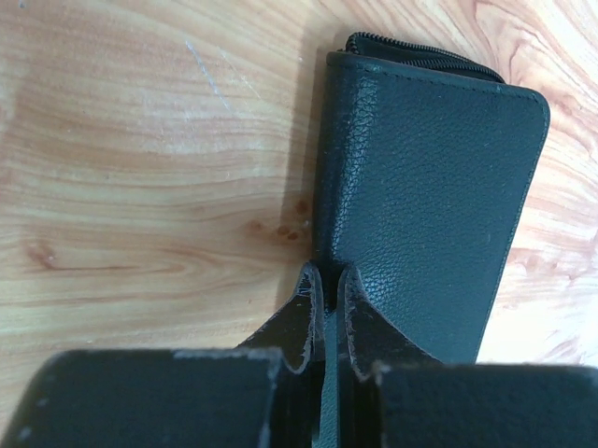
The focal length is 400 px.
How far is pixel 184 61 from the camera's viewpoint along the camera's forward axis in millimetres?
108

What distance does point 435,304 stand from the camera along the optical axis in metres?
0.171

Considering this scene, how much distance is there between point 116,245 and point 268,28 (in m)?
0.075

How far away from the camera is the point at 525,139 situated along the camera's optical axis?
0.157m

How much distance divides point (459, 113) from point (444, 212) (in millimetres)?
38

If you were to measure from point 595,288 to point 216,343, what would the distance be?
1.486ft

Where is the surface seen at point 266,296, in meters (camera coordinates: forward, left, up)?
(0.153, 0.012, -0.027)

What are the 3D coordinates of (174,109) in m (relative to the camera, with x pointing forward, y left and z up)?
(0.111, 0.033, 0.031)

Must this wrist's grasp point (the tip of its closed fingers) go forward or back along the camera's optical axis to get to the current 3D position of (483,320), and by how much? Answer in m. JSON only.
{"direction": "forward", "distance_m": 0.043}

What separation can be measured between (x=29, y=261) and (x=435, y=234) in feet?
0.429

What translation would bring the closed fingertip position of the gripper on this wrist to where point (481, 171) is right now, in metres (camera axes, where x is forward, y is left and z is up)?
(0.005, -0.060, 0.040)

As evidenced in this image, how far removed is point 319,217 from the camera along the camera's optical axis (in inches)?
5.42

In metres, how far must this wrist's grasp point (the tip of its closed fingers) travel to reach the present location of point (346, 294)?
0.037

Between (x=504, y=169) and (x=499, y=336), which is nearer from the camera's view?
(x=504, y=169)

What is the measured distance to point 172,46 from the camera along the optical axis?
0.345ft

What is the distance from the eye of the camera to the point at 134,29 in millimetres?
99

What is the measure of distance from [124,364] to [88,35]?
0.288 ft

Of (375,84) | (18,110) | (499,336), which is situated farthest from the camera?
(499,336)

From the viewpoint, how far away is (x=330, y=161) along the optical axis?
130mm

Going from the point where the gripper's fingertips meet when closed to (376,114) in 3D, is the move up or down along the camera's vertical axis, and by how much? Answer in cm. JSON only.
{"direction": "up", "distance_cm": 5.3}

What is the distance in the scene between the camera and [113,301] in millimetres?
122

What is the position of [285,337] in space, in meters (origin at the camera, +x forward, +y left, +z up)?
(0.083, 0.003, -0.023)

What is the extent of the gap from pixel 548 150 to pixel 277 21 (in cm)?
20.3

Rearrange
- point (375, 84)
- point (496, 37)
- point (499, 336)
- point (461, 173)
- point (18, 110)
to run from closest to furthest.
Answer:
point (18, 110) → point (375, 84) → point (461, 173) → point (496, 37) → point (499, 336)

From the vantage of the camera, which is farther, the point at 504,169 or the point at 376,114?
the point at 504,169

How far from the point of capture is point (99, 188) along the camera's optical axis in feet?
0.355

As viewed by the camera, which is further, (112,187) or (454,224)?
(454,224)
